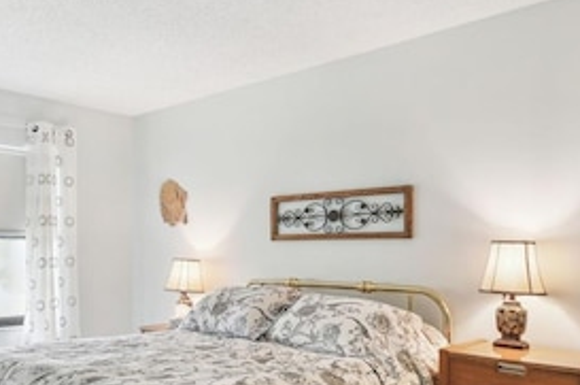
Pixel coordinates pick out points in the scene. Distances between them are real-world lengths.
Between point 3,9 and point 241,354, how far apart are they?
2221mm

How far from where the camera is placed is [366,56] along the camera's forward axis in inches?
162

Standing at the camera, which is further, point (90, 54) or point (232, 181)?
point (232, 181)

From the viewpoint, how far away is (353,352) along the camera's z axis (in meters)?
3.06

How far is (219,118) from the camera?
16.1 ft

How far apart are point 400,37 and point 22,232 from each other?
3137 millimetres

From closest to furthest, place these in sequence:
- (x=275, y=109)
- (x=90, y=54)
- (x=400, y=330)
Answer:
(x=400, y=330) < (x=90, y=54) < (x=275, y=109)

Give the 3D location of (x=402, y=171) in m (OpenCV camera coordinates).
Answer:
(0.65, -0.11, 3.87)

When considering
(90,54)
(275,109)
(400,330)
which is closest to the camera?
(400,330)

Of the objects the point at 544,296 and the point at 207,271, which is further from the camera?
the point at 207,271

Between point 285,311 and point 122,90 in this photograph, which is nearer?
point 285,311

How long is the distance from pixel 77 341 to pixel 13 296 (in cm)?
176

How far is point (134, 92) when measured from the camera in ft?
15.7

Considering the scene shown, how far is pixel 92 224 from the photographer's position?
16.7 ft

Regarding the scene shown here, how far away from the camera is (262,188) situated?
456cm

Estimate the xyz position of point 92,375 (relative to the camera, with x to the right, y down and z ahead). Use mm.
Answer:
(-818, 756, 2293)

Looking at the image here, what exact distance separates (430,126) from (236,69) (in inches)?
55.1

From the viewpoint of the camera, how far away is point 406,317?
131 inches

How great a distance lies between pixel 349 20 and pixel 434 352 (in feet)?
6.17

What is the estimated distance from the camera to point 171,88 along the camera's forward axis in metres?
4.72

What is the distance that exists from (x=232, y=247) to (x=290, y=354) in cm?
176

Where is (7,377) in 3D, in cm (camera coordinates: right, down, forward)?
(-126, 83, 241)

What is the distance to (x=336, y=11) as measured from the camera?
11.3 ft
